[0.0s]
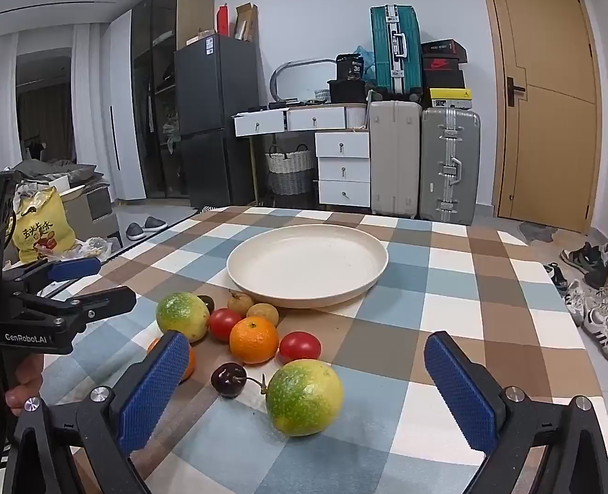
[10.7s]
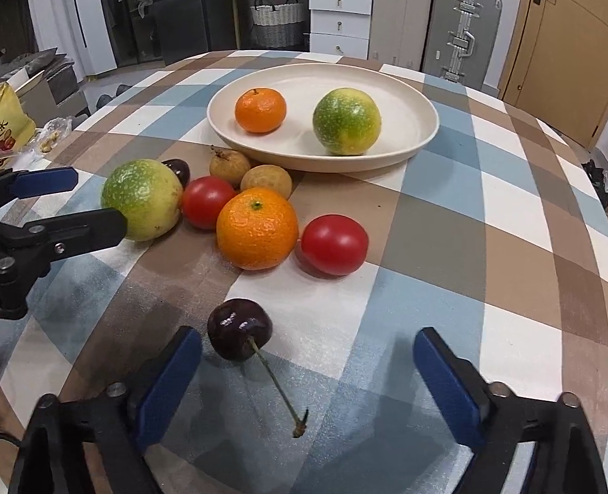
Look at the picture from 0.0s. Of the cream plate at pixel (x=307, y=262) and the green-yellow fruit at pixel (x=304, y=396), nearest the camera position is the green-yellow fruit.
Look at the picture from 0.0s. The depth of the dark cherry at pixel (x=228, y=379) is 0.21 metres.
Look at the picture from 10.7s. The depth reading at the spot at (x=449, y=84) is 0.38 metres.
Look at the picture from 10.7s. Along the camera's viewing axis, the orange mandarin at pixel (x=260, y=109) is 0.23 metres out.
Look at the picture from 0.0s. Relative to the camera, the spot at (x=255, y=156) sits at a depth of 2.56 metres.
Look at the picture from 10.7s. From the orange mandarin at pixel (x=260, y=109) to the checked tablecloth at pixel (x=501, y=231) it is 0.23 metres.
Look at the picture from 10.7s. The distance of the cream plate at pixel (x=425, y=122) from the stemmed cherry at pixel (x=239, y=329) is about 0.25 metres.
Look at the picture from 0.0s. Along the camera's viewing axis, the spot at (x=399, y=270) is 0.39 metres out.
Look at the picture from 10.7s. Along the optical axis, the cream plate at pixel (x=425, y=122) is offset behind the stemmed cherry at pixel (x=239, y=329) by 0.12 metres.
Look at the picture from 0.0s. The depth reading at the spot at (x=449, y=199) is 1.68 metres.
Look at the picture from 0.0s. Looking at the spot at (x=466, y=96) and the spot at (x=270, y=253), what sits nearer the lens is the spot at (x=270, y=253).
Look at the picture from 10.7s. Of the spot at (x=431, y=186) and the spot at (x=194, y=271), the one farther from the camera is the spot at (x=431, y=186).
